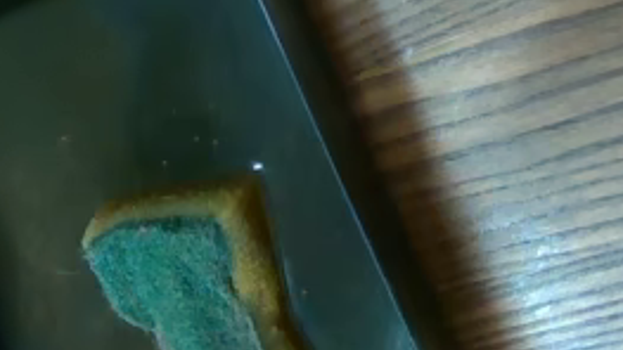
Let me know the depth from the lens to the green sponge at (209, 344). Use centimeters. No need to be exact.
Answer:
Looks like 24 cm.
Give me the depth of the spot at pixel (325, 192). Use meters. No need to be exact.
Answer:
0.23 m, roughly.
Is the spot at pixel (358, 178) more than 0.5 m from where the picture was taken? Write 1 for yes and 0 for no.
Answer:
0
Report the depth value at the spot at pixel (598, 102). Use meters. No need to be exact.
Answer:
Roughly 0.20 m.
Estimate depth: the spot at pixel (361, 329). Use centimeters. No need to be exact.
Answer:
25 cm from the camera.
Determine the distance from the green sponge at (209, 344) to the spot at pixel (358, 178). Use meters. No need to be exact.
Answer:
Best guess: 0.07 m.
